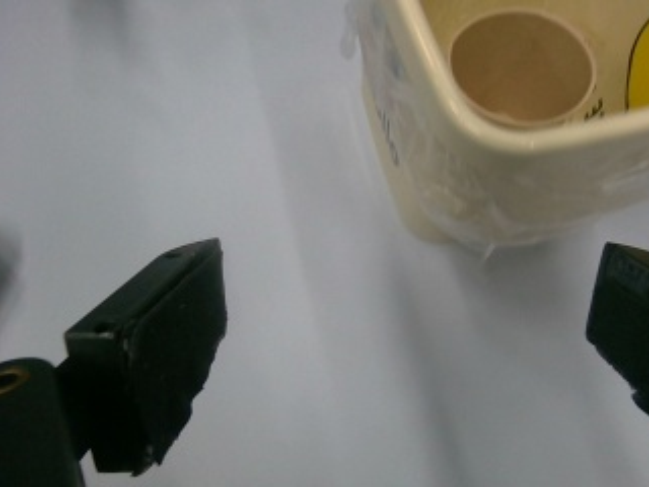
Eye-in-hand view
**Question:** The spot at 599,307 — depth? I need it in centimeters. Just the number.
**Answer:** 8.5

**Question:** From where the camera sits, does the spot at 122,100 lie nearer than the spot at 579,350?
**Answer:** No

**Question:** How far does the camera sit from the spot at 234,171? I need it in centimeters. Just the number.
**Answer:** 30.0

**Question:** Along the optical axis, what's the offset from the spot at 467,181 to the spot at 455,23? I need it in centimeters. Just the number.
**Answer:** 11.3

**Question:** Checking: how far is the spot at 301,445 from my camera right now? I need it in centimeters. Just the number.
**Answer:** 25.4

